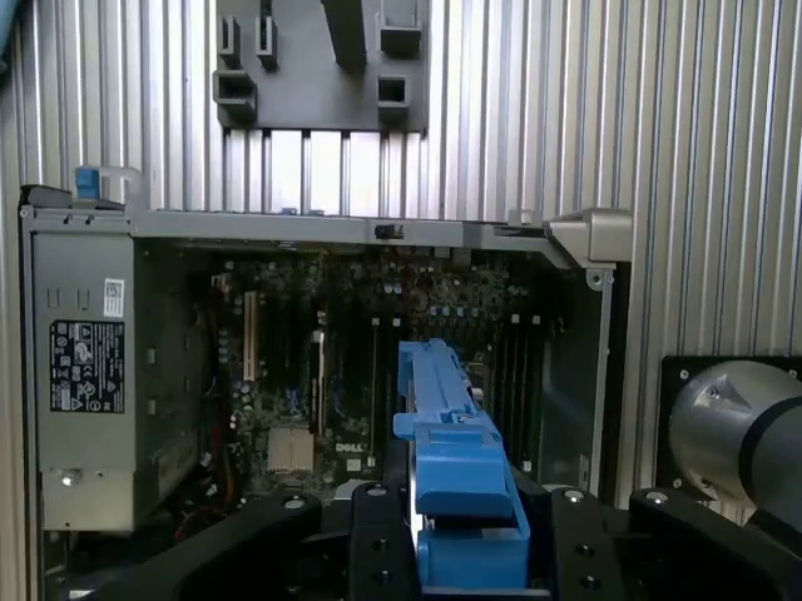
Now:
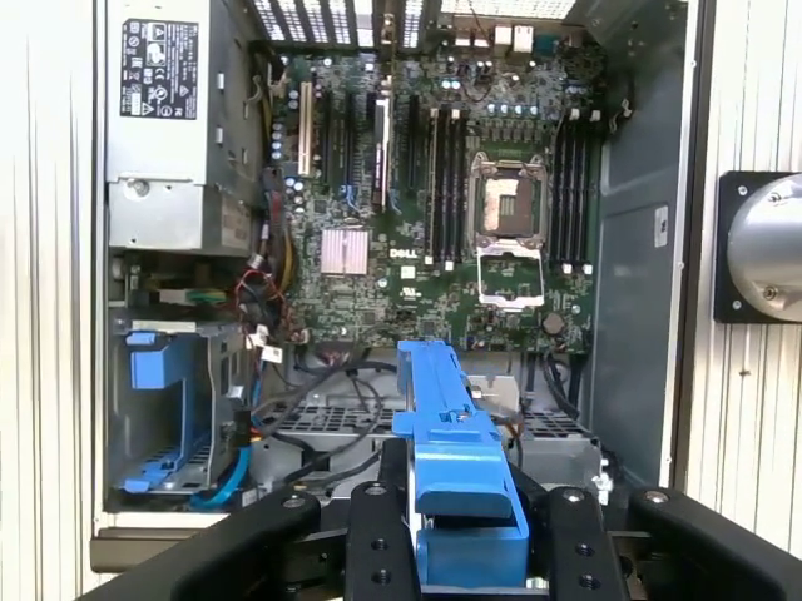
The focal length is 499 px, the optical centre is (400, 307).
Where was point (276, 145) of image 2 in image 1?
[222, 351]
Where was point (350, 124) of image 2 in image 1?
[295, 325]
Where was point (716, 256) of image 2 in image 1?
[658, 439]
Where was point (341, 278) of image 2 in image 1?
[289, 473]
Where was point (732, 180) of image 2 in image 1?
[674, 364]
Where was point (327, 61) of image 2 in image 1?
[272, 265]
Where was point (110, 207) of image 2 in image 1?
[44, 494]
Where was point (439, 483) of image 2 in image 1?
moved
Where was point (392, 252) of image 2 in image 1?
[338, 446]
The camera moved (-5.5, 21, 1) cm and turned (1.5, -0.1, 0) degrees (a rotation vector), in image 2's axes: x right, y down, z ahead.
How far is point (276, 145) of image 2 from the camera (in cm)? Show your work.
In image 1: (222, 351)
Lens distortion: small
Without the rotation = (222, 351) rotated by (-1.5, 0.1, 0) degrees = (223, 364)
Disparity in y = 364 - 145 = 219 px
Pixels from centre = 364 - 307 = 57 px
Depth = (focal length * move down - pixels from centre * move ahead) / disparity = (499 * 21 - 57 * 1) / 219 = (10479 - 57) / 219 = 10422 / 219 = 47.6 cm
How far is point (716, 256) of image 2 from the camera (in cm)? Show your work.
In image 1: (658, 439)
Lens distortion: small
Without the rotation = (658, 439) rotated by (-1.5, 0.1, 0) degrees = (661, 453)
Disparity in y = 453 - 256 = 197 px
Pixels from centre = 453 - 307 = 146 px
Depth = (focal length * move down - pixels from centre * move ahead) / disparity = (499 * 21 - 146 * 1) / 197 = (10479 - 146) / 197 = 10333 / 197 = 52.5 cm
